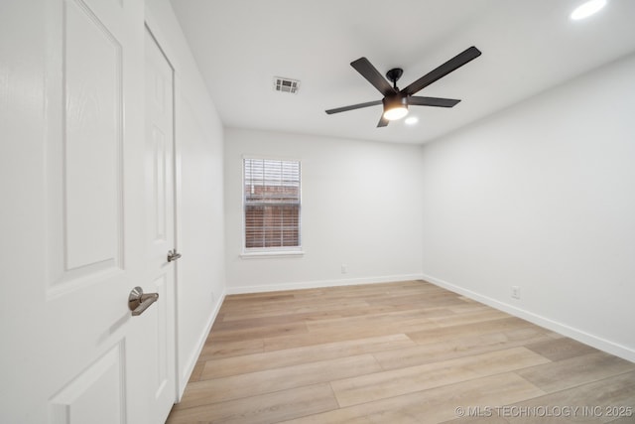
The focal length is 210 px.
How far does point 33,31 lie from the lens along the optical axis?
16.1 inches

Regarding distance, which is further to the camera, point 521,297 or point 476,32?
point 521,297

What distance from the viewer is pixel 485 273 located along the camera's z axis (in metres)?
2.90

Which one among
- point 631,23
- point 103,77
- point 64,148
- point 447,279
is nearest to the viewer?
point 64,148

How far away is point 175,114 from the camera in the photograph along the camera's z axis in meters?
1.35

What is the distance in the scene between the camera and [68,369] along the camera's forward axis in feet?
1.52

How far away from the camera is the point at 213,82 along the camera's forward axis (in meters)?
2.15

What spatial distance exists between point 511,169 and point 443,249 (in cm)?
154

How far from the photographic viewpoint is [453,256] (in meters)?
3.40

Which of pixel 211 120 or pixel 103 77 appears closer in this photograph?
pixel 103 77

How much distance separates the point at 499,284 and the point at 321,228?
2474 mm

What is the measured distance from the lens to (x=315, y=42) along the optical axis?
1665 millimetres

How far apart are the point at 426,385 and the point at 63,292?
2.00 metres

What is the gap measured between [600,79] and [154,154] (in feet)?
11.7

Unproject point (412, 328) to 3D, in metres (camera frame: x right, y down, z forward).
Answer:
(1.01, 1.23, 2.28)

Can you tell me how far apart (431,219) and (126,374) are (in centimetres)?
413

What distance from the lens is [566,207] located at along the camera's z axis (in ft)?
7.00

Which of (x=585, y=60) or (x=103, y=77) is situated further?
(x=585, y=60)

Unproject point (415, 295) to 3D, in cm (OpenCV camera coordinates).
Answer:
(146, 124, 321)

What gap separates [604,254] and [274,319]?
3203 mm

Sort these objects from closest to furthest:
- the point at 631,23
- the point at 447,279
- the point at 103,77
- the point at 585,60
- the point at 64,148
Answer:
the point at 64,148 → the point at 103,77 → the point at 631,23 → the point at 585,60 → the point at 447,279

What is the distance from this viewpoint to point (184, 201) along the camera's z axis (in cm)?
154

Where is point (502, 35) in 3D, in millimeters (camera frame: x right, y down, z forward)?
(1376, -1313, 1597)
